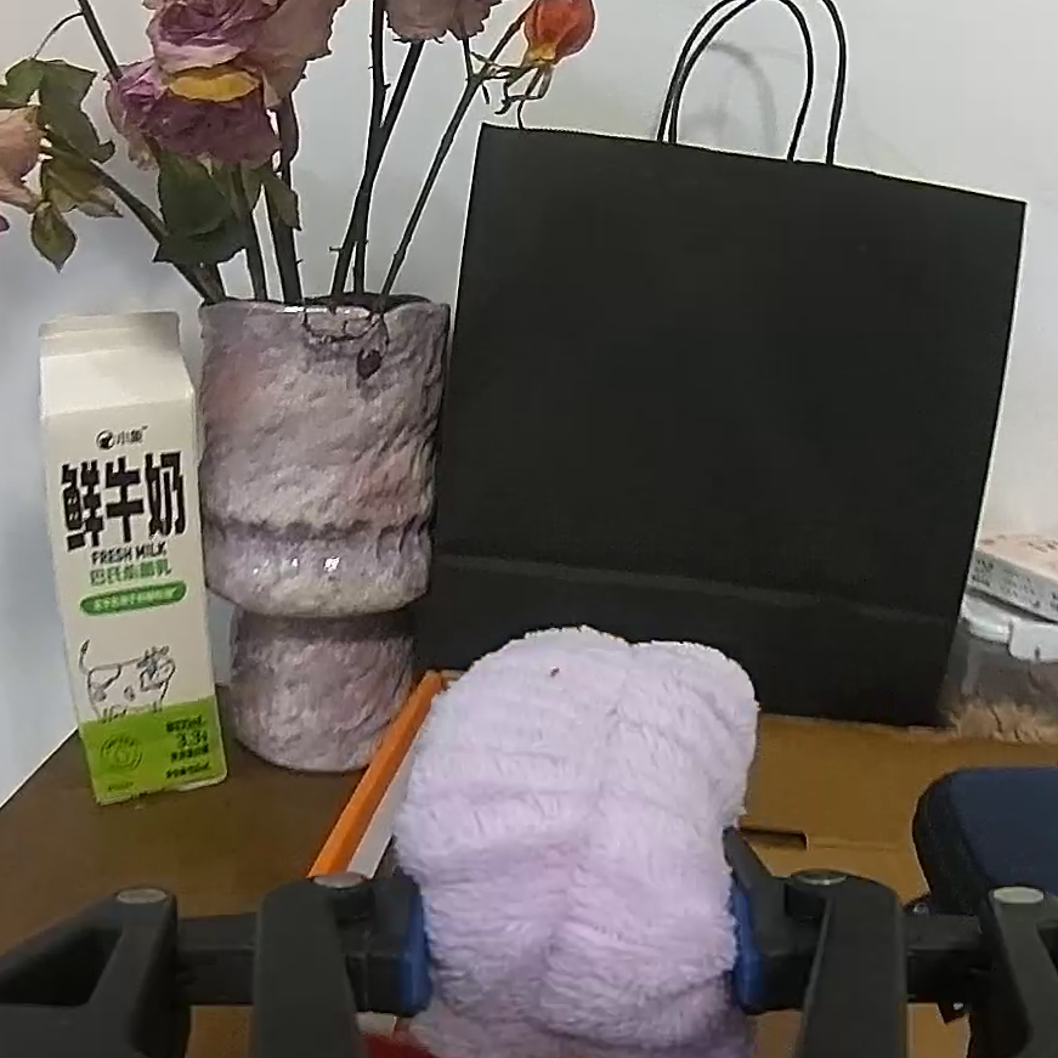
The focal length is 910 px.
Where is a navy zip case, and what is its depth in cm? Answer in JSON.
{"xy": [1050, 859], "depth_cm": 16.4}
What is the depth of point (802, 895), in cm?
11.0
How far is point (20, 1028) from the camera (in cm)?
6.0
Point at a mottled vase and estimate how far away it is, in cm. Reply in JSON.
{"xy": [321, 525], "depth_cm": 39.7}
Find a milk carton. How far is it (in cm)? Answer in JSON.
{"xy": [133, 561], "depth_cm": 37.6}
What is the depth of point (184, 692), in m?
0.411
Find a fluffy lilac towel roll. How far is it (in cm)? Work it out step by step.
Pixel: (582, 853)
Opposite edges: (394, 851), (725, 859)
Span in the image = sqrt((725 - 394)^2 + (859 - 851)^2) = 331 px
True span: about 4.5 cm
Distance = focal length * true span / span in the image = 910 * 4.5 / 331 = 12.4 cm
